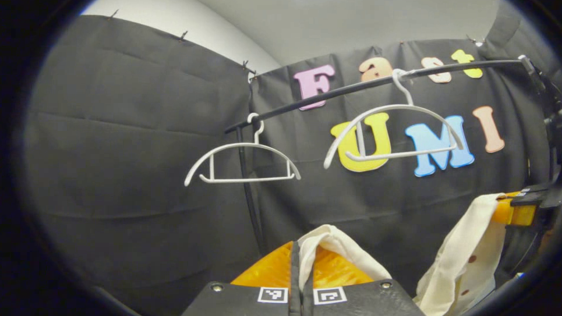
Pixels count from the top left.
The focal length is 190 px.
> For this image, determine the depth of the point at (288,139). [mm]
1024 mm
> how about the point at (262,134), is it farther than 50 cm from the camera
Yep
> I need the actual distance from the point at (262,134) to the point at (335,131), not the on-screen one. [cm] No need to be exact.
42 cm
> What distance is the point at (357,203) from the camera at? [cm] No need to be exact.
78 cm
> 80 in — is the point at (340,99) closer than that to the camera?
Yep
